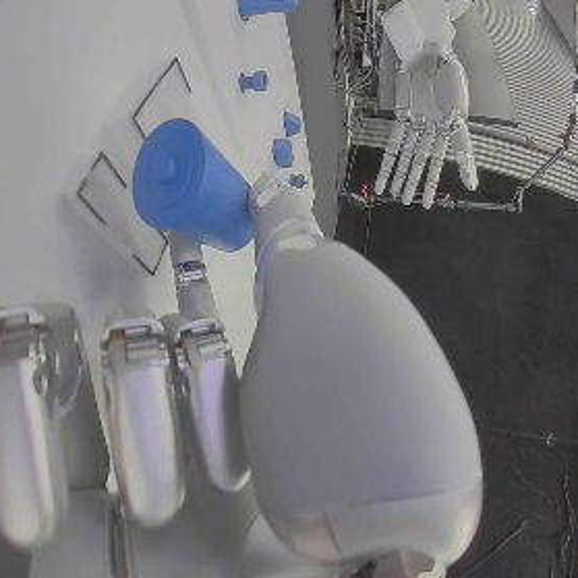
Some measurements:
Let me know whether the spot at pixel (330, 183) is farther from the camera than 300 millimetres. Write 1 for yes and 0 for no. 1
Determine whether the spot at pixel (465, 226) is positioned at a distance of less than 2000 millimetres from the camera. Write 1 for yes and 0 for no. 1
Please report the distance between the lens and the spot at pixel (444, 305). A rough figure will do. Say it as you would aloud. One thousand twenty-one millimetres
